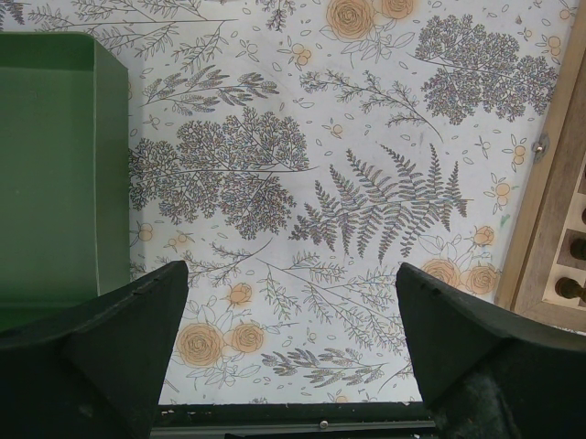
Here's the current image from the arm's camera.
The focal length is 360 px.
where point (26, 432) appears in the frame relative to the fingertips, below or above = below
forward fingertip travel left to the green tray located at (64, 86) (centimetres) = 18
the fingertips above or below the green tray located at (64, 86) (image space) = below
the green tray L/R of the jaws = left
